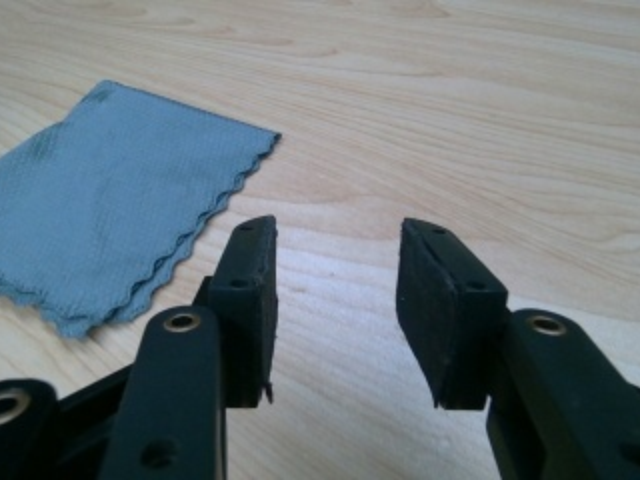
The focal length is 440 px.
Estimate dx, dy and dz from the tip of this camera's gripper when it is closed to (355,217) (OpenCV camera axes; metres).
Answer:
(0.010, -0.016, 0.071)

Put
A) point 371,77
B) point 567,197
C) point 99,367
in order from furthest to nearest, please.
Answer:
1. point 371,77
2. point 567,197
3. point 99,367

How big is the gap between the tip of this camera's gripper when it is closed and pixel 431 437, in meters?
0.062

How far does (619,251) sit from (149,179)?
0.653 ft

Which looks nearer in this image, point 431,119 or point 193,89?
point 431,119

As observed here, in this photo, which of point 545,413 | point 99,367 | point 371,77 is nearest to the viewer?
point 545,413

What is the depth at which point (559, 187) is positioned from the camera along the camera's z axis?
7.19 inches

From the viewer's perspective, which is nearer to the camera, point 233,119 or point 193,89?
point 233,119

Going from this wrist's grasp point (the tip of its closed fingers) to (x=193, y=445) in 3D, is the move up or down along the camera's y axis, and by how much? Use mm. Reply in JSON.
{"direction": "down", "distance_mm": 16}

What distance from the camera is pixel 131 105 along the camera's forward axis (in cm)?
23.6

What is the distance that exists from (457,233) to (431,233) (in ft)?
0.294

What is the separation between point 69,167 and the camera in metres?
0.217

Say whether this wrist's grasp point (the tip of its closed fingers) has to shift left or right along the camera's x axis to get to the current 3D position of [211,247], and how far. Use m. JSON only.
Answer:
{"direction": "left", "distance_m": 0.050}

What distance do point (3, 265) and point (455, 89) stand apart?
231 millimetres

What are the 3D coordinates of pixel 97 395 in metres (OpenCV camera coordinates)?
(-0.032, 0.022, 0.061)

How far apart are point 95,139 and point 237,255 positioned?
18.9 centimetres

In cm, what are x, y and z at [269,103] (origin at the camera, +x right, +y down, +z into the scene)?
(-2.8, -7.5, 23.8)

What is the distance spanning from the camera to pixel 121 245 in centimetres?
18.4

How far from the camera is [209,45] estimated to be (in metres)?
0.284

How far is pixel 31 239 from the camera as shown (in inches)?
7.50

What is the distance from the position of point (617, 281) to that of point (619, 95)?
0.361 ft

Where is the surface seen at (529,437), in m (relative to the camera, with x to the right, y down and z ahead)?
(0.030, 0.028, 0.063)

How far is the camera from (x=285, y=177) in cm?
20.2

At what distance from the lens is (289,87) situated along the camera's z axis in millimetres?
245

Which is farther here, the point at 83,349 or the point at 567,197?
the point at 567,197

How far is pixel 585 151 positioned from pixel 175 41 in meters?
0.256

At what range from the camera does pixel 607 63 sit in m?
0.230
